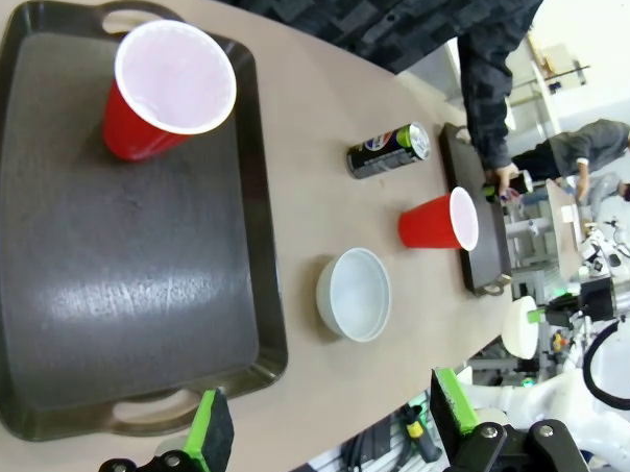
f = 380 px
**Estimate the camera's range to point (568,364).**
197.4 cm

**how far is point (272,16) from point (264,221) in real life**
34.5 cm

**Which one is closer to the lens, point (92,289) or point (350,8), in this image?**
point (92,289)

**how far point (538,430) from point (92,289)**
31.5 cm

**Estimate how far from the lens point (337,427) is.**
44.3 cm

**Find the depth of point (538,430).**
7.9 cm

